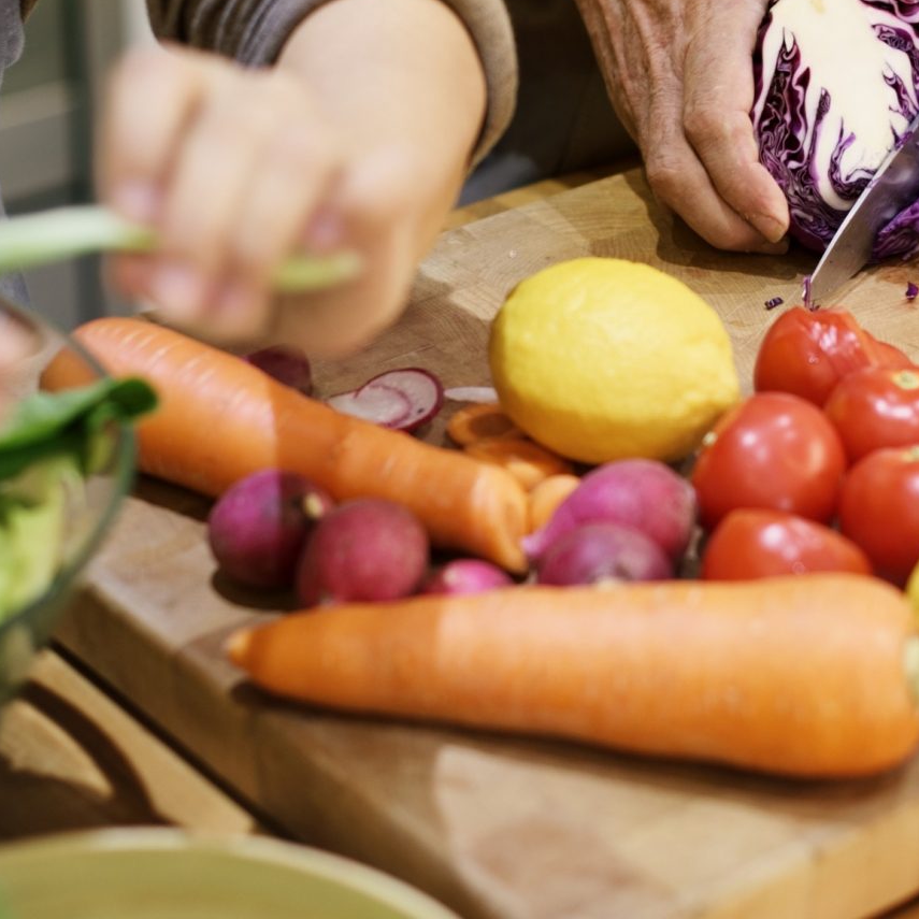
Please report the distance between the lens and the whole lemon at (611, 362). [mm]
The camera is 950 millimeters from the whole lemon at (611, 362).
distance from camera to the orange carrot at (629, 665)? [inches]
About 33.2 inches from the camera.
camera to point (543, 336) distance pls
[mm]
Close to 964 millimeters.
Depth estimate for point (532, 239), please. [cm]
Estimated at 116.3 centimeters.
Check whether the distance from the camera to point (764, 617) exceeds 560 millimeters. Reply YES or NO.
YES
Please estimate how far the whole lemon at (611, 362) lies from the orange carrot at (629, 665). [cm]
Roughly 13.7 centimeters.
